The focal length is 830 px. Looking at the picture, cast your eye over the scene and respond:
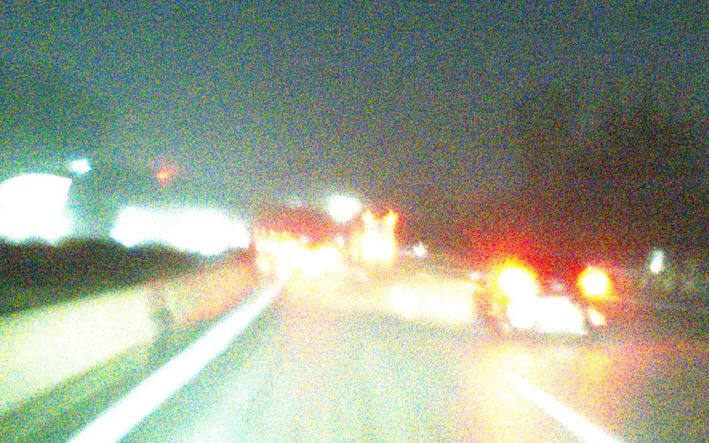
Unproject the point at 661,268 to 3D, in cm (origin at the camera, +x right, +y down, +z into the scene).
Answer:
(1229, 180, 3307)

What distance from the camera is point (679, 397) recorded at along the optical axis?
8.19 metres

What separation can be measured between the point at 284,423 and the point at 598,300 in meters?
6.67

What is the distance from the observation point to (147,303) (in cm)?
1349

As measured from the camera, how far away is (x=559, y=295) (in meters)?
12.2

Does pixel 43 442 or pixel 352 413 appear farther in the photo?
pixel 352 413

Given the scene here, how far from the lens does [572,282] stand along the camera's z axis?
40.1 feet

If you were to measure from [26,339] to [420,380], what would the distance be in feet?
13.9

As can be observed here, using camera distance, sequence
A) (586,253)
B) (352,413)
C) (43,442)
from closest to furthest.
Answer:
(43,442) < (352,413) < (586,253)

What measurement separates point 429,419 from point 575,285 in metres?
5.57

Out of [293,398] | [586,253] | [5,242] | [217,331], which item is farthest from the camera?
[217,331]

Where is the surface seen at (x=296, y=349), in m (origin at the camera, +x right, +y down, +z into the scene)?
(-0.85, 1.78, 12.01)

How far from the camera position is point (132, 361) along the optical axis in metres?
10.8

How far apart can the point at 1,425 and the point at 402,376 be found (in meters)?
4.32

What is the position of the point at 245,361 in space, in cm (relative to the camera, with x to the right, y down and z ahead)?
(-145, 177, 1100)

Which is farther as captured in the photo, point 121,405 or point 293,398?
point 293,398

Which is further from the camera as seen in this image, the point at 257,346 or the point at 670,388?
the point at 257,346

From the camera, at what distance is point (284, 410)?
752 cm

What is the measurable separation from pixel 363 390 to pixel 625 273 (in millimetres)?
5553

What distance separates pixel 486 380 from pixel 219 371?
3.11 meters

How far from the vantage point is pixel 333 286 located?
35673mm

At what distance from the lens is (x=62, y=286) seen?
34.8ft

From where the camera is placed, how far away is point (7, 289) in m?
9.09
